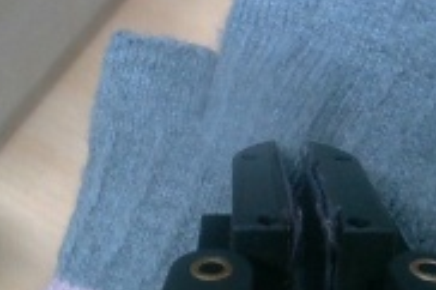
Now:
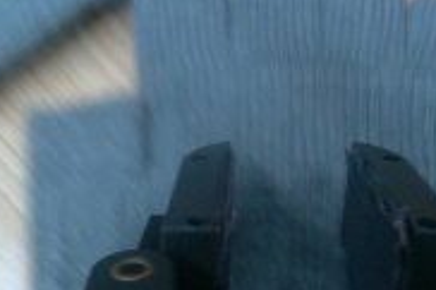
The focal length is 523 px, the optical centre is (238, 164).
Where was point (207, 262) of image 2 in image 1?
on the gripper
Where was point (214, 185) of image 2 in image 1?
on the gripper
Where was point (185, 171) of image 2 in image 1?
on the gripper
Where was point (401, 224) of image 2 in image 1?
on the gripper
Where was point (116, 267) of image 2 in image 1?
on the gripper
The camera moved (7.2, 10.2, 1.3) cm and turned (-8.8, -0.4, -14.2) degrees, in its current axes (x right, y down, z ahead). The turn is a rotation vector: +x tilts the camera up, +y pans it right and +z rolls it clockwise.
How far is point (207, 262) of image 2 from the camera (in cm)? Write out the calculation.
Match in image 1: it moves with the camera, so can't triangulate
Depth: about 7.1 cm
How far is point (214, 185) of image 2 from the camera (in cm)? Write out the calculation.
Match in image 1: it moves with the camera, so can't triangulate
Depth: about 8.2 cm
